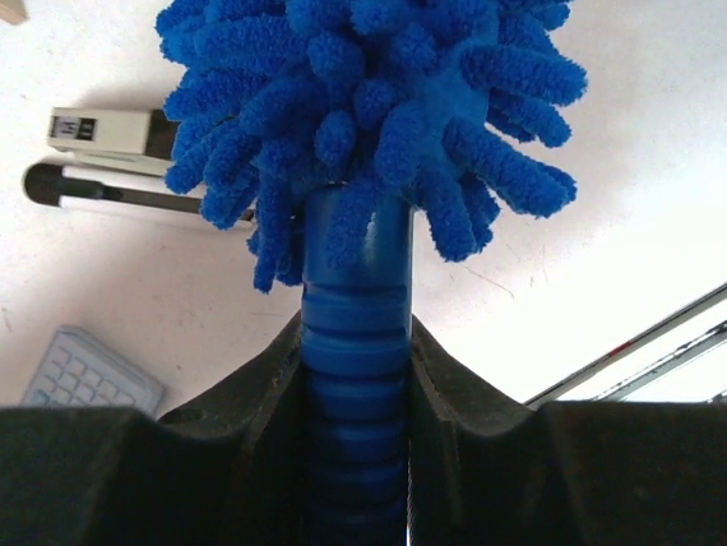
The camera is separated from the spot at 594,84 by 27 centimeters.
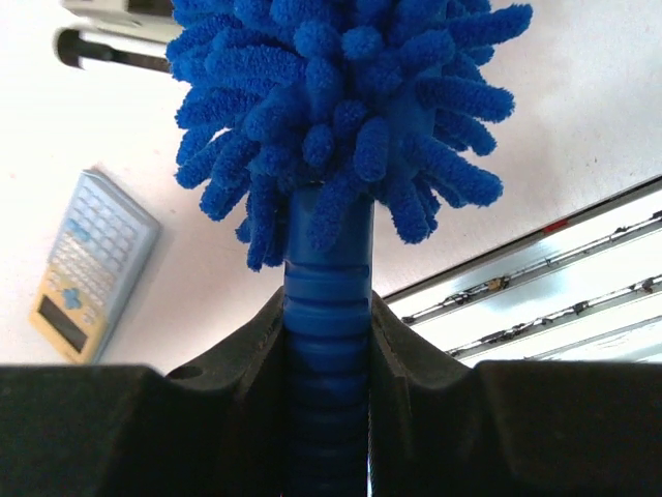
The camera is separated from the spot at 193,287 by 31 centimeters.
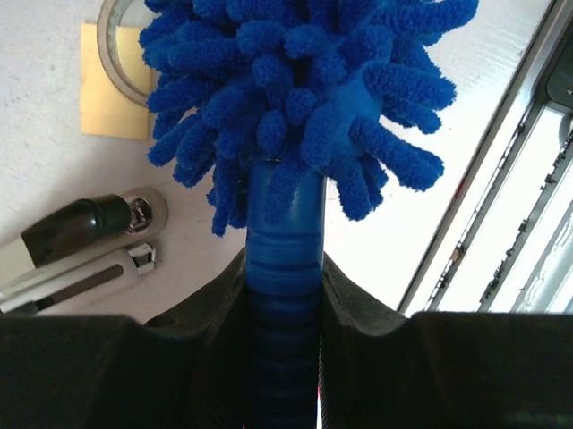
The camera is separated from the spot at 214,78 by 10 centimeters.
